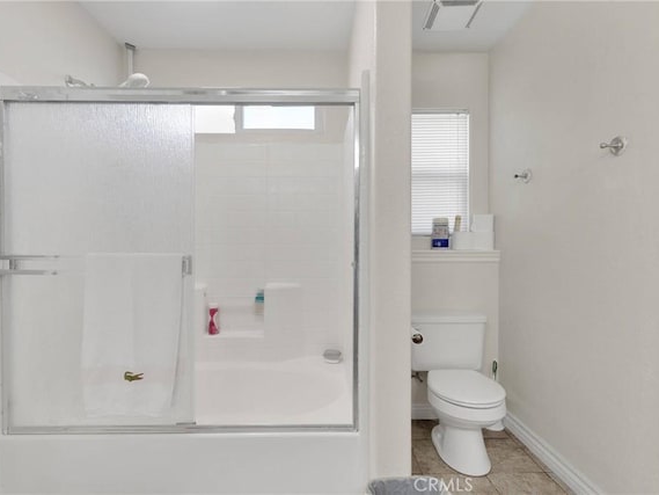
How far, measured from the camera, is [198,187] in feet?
7.71

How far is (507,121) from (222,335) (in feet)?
7.39

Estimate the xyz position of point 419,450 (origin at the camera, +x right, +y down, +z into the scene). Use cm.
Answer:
(50, 113, 201)

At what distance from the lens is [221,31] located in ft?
7.27

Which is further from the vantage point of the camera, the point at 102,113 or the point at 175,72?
the point at 175,72

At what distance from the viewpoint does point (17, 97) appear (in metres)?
1.43

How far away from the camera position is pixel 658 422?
1.32 m

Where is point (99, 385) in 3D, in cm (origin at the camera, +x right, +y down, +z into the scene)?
(-97, 58, 147)

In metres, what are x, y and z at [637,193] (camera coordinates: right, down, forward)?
(1.17, -0.21, 1.40)

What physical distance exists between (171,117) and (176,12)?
0.99 metres

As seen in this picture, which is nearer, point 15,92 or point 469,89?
point 15,92

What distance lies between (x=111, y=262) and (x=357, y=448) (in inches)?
50.3

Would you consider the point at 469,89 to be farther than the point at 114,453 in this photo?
Yes

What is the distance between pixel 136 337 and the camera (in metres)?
1.46

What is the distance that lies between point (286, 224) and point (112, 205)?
1.08 m

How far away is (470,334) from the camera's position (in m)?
2.16

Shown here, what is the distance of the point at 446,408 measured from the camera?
5.94 feet

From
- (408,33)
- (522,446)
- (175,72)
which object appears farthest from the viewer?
(175,72)

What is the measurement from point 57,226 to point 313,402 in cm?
151

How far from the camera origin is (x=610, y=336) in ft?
5.02

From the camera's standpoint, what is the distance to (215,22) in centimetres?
212

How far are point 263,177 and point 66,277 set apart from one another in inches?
49.7

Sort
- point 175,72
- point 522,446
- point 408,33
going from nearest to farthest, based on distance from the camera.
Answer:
point 408,33
point 522,446
point 175,72
